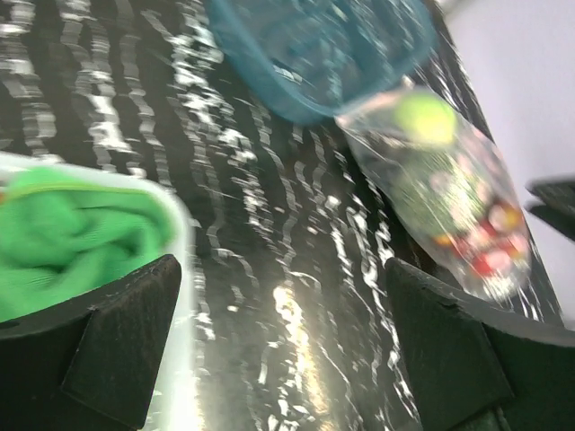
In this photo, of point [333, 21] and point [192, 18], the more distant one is point [333, 21].
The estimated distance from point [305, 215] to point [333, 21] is 34.5cm.
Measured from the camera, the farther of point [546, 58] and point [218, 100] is point [546, 58].
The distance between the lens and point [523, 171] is 70.4cm.
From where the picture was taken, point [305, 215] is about 42.8cm away.
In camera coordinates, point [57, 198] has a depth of 20.0cm.
